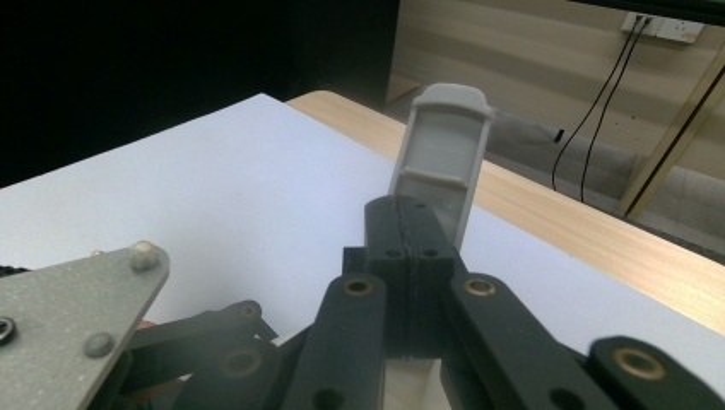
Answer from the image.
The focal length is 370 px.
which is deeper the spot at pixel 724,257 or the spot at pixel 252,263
Comparing how far the spot at pixel 724,257 and the spot at pixel 252,263 are from the camera, the farther is the spot at pixel 724,257.

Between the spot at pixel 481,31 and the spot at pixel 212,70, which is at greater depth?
Looking at the spot at pixel 481,31 and the spot at pixel 212,70, the one further back is the spot at pixel 481,31.

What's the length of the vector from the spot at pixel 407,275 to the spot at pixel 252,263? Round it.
A string stretched from the spot at pixel 407,275 to the spot at pixel 252,263 would measure 21 centimeters.

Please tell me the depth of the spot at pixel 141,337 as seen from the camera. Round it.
The z-distance from the camera to the spot at pixel 141,337 is 12 centimeters.

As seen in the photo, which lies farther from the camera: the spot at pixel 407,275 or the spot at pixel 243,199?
From the camera's viewpoint, the farther of the spot at pixel 407,275 and the spot at pixel 243,199 is the spot at pixel 243,199.

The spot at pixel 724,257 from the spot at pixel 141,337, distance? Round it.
In the real scene, the spot at pixel 724,257 and the spot at pixel 141,337 are separated by 166 centimeters, point to point.

